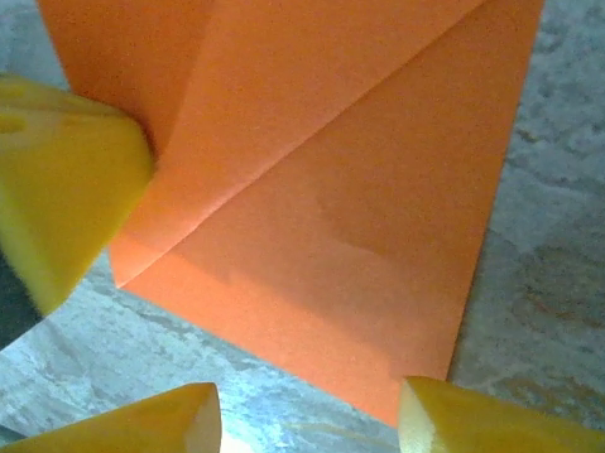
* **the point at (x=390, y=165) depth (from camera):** 8.2 cm.
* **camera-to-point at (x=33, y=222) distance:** 8.6 cm.
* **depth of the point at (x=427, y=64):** 7.2 cm.
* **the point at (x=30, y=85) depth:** 11.0 cm.
